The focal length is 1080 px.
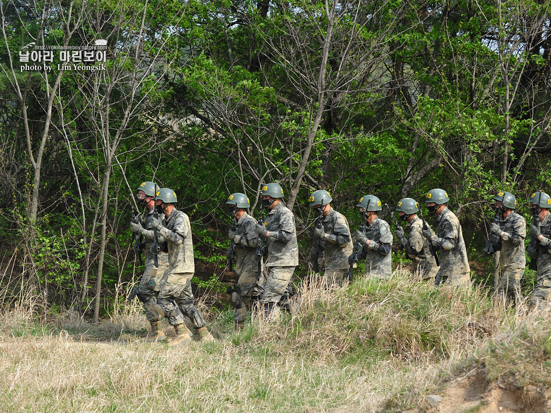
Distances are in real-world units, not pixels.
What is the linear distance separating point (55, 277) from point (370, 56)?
7801mm

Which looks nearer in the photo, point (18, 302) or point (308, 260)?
point (18, 302)

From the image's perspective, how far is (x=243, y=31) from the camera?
28.4 meters

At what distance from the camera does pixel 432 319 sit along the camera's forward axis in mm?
12721

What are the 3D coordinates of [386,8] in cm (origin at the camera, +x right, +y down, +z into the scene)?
(259, -460, 2503)

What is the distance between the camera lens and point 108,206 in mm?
28698

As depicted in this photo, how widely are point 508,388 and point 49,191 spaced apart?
955 inches

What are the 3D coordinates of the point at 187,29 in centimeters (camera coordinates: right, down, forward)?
(-216, -433, 2636)

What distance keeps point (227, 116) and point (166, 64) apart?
2.42 meters

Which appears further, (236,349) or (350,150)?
(350,150)

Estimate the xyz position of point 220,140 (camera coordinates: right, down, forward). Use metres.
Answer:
(-1.50, -1.82, 29.55)

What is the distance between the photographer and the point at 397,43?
2691cm

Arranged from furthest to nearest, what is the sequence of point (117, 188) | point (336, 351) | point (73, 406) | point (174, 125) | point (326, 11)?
point (174, 125) > point (117, 188) > point (326, 11) > point (336, 351) > point (73, 406)

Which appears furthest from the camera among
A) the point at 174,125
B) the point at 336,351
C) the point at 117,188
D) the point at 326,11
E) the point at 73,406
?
the point at 174,125

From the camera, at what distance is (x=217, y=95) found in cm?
2326

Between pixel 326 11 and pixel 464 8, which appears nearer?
pixel 326 11

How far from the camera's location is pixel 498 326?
40.6ft

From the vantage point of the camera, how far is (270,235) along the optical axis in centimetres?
1602

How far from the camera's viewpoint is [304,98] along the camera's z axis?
26345mm

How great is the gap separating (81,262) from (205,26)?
22.1 ft

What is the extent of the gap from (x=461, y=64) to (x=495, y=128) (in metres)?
2.73

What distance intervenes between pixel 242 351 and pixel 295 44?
1274 cm

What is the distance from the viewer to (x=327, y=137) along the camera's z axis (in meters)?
24.8
